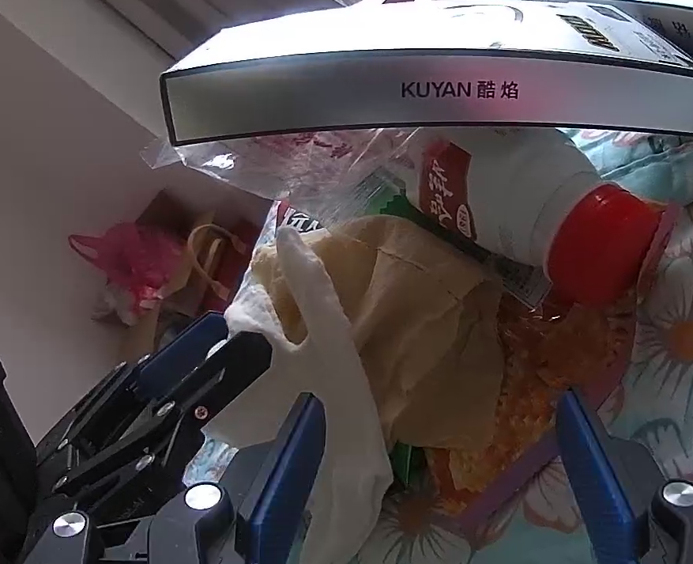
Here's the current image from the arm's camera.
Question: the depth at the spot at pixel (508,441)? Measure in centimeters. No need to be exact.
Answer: Around 17 cm.

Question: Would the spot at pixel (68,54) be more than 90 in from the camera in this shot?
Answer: no

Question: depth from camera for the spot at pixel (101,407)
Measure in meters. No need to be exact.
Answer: 0.20 m from the camera.

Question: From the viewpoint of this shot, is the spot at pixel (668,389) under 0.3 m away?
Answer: yes

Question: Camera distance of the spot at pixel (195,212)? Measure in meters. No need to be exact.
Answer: Around 1.52 m.

